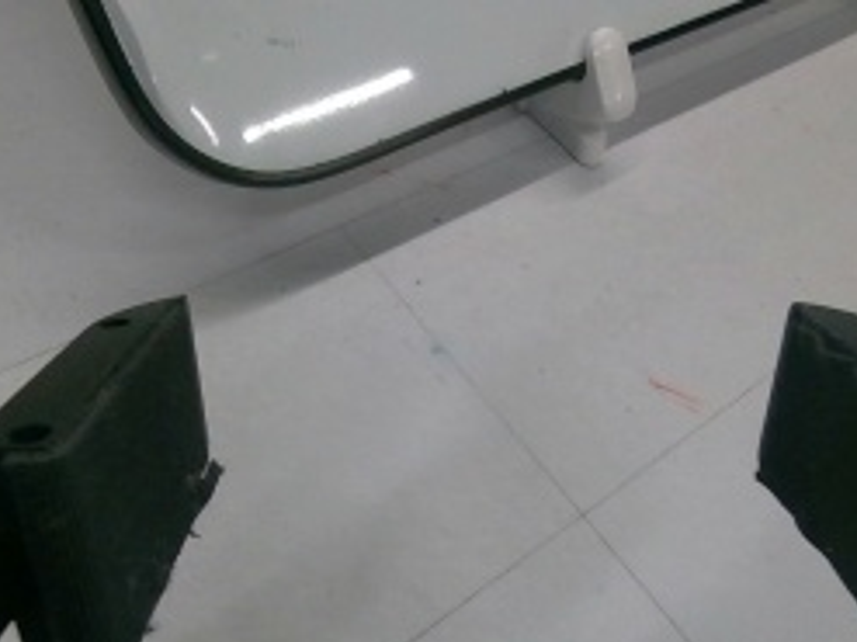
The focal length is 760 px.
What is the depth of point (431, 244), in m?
0.192
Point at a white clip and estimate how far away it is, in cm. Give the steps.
Location: (577, 109)
Edge pixels: (556, 140), (630, 62)
Apparent size = sqrt((630 - 556)^2 + (140 - 62)^2) = 108 px
Actual size: about 2.9 cm
Distance = focal length * actual size / apparent size = 760 * 2.9 / 108 = 20.4 cm
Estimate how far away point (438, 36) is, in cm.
17.0
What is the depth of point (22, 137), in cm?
18.8
